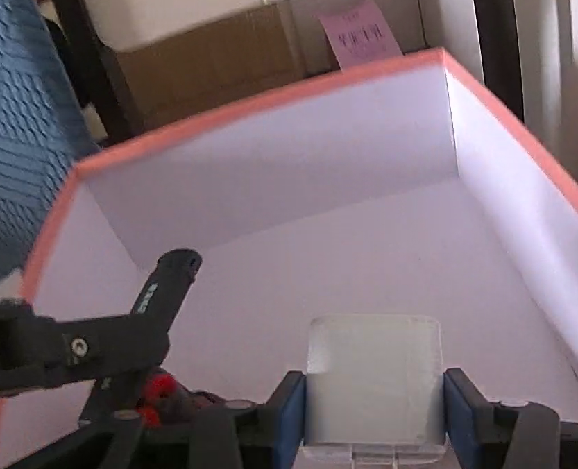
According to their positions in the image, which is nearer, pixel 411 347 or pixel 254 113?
pixel 411 347

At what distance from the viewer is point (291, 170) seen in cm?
37.4

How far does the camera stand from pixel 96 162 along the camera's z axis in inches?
14.36

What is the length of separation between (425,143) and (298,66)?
692 mm

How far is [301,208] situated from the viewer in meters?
0.395

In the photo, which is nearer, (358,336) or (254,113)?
(358,336)

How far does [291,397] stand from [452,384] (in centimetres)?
3.8

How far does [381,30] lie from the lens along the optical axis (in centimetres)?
115.2

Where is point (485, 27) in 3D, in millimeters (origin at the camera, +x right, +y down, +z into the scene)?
(135, -152, 326)

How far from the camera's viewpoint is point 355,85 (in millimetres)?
339

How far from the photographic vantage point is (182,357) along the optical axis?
35.9cm

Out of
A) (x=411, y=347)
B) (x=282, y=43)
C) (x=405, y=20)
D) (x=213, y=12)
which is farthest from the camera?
(x=405, y=20)

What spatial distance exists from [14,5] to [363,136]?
288 mm

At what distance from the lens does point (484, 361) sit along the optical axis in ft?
0.894

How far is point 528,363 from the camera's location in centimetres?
26.1

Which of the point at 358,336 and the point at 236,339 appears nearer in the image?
the point at 358,336

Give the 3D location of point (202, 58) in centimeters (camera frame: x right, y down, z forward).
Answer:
(-17.3, -33.5, 93.3)

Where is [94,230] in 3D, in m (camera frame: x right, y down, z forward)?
(-0.147, -0.004, 0.367)

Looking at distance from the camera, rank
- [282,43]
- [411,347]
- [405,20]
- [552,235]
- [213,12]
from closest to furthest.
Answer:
[411,347] → [552,235] → [213,12] → [282,43] → [405,20]

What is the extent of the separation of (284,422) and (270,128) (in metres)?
0.279

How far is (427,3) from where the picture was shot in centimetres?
112.7

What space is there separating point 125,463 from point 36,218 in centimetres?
40.4

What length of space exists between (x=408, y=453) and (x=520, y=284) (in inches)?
8.96
